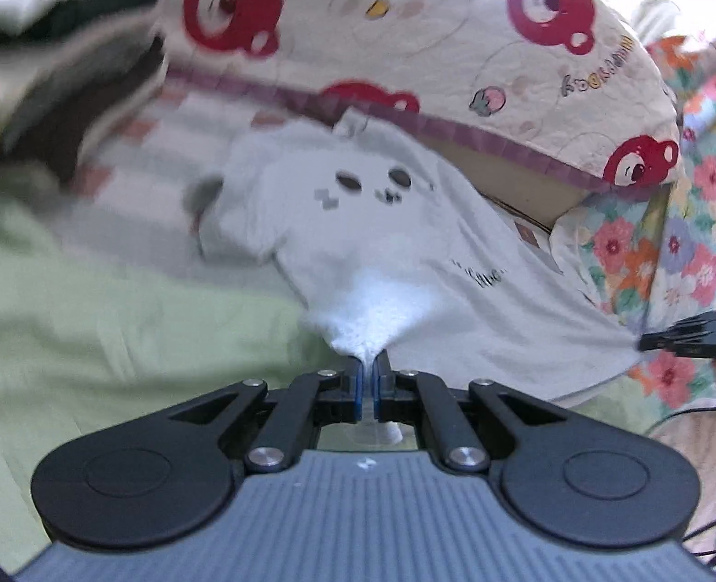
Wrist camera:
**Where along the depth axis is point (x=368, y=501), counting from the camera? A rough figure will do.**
It's roughly 5 centimetres from the lens.

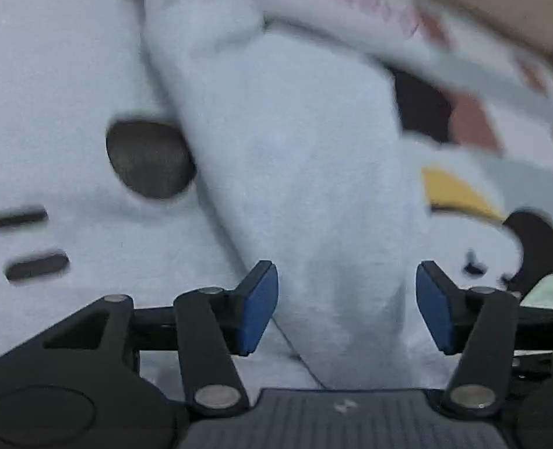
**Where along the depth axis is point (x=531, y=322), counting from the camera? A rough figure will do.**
It's roughly 9 centimetres from the lens.

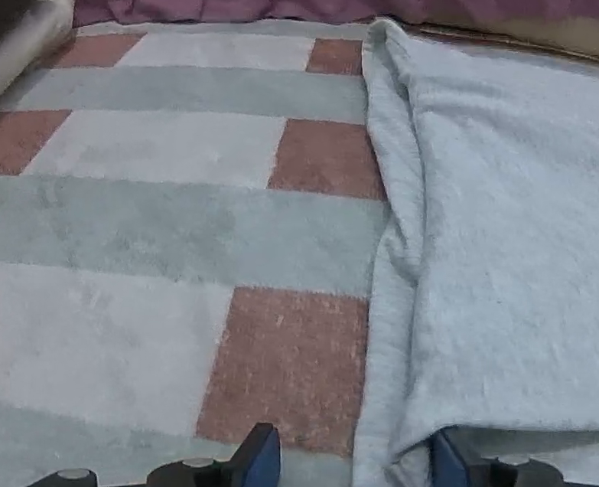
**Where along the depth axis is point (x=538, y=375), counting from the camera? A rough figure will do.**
It's roughly 18 centimetres from the lens.

